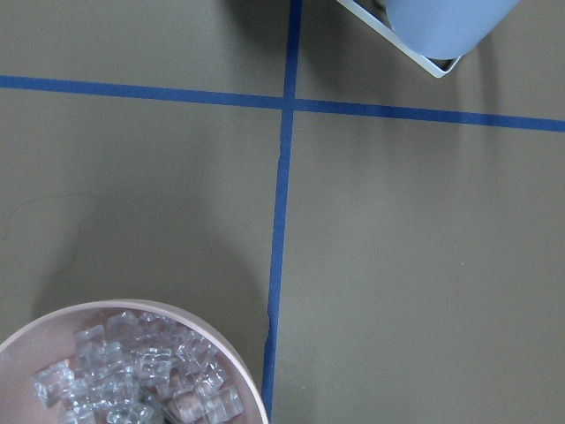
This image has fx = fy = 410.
- If you stretched a string from the surface at (439, 207) straight to the surface at (258, 342), how long would it be? Reply in plain English.
- The actual distance between the surface at (439, 207) and the surface at (258, 342) is close to 19.7 cm.
- If I'm looking through this camera, how far away is the surface at (439, 207)? Reply in plain English.
- In this image, the depth of the surface at (439, 207) is roughly 35.6 cm.
- the camera and the surface at (139, 118) more than 70 cm apart? Yes or no?
- no
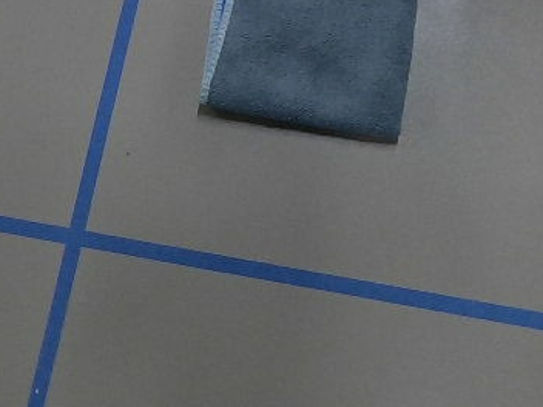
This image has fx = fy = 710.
- If you stretched a string from the surface at (404, 3) straight to the surface at (222, 224), how long would it be? Reply in plain English.
- The actual distance between the surface at (404, 3) and the surface at (222, 224) is close to 17.3 cm.
- If I'm looking through this camera, how far away is the surface at (222, 224)? Reply in plain English.
- In this image, the depth of the surface at (222, 224) is roughly 43.4 cm.
- the camera and the surface at (317, 71) more than 110 cm apart? Yes or no?
- no
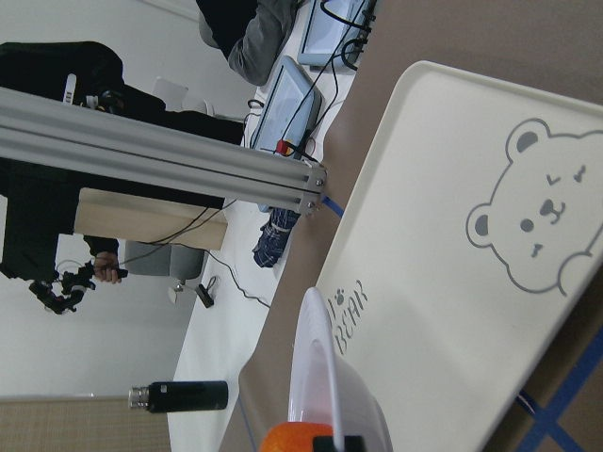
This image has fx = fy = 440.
- If you stretched a string from the surface at (433, 333) straight to the surface at (338, 346), how long would it be? Reply in plain English.
- The actual distance between the surface at (433, 333) and the surface at (338, 346) is close to 15.0 cm.
- If I'm looking through this camera, how far away is the surface at (184, 149)? Reply in plain English.
- In this image, the depth of the surface at (184, 149) is roughly 49.9 cm.
- the camera and the surface at (338, 346) more than 36 cm apart? Yes or no?
- yes
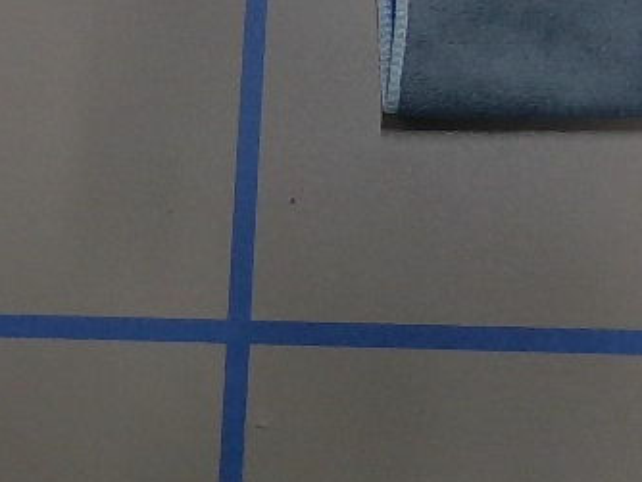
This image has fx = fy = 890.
- If you stretched a string from the surface at (256, 217) straight to the surface at (68, 269), how long would it be? Reply in plain English.
- The actual distance between the surface at (256, 217) and the surface at (68, 269) is close to 8.6 cm.
- If I'm looking through this camera, how far away is the surface at (289, 16)? Reply in plain English.
- In this image, the depth of the surface at (289, 16) is roughly 39.7 cm.
- the camera and the surface at (396, 56) more than 50 cm apart? Yes or no?
- no
